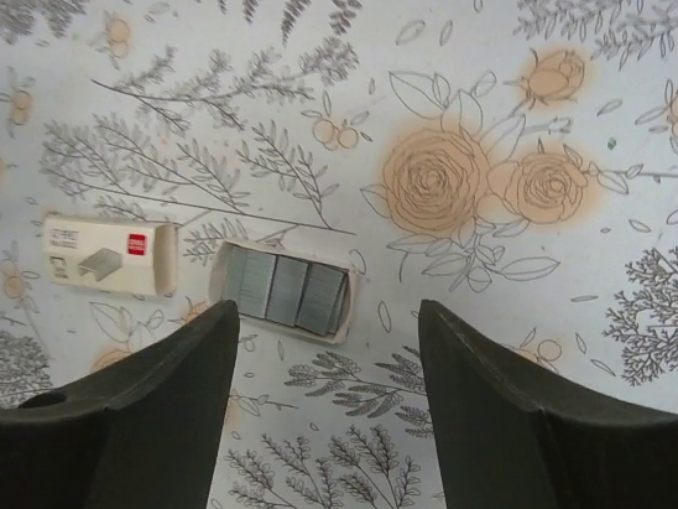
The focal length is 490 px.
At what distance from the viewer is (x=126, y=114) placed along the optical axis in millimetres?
214

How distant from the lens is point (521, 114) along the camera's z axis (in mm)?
178

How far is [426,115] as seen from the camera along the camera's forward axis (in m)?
0.19

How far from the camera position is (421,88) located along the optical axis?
0.18 m

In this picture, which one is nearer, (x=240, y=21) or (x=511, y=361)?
(x=511, y=361)

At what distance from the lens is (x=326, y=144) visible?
0.641 feet

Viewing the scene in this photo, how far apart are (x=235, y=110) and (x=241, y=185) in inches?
1.22

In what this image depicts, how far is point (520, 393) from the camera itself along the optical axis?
8.0 centimetres

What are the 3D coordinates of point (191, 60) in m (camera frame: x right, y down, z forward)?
(-0.063, -0.083, 0.204)

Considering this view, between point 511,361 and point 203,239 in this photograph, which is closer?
point 511,361

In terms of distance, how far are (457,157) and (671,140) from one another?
0.238 feet

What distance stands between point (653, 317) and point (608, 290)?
0.02 m

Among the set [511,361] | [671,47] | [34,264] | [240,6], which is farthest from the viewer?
[34,264]

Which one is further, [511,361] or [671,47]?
[671,47]

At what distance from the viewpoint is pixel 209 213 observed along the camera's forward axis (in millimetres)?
210

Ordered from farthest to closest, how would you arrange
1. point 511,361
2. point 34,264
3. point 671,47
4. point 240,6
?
point 34,264 → point 240,6 → point 671,47 → point 511,361

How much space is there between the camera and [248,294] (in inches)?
7.76

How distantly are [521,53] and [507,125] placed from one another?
0.03 m

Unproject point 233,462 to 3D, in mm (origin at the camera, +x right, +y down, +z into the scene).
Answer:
(-48, 94, 220)

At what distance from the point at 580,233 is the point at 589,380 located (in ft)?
0.18

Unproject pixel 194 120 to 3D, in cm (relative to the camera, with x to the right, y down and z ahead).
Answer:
(-6.2, -5.7, 20.7)

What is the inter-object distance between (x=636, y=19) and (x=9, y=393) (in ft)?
1.06

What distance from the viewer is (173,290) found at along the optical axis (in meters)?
0.22
